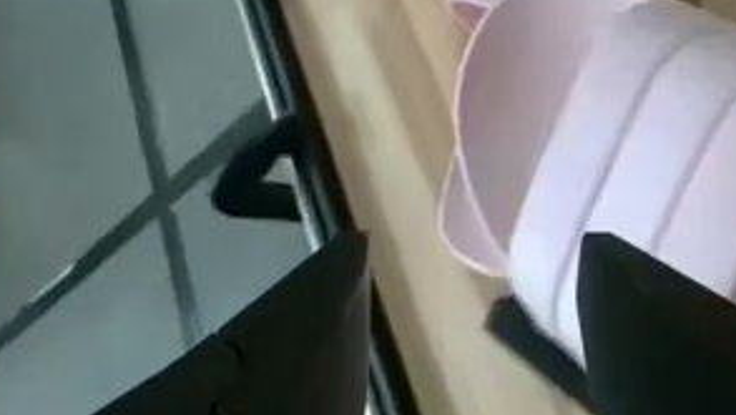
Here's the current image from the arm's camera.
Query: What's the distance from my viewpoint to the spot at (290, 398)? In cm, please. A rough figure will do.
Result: 7 cm
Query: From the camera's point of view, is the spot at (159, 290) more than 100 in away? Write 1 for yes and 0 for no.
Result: 0
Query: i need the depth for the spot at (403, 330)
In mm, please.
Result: 505 mm
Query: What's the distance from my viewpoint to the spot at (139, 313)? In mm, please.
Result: 2268 mm
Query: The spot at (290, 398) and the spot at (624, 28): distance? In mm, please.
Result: 176 mm
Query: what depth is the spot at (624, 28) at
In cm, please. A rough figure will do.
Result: 21 cm
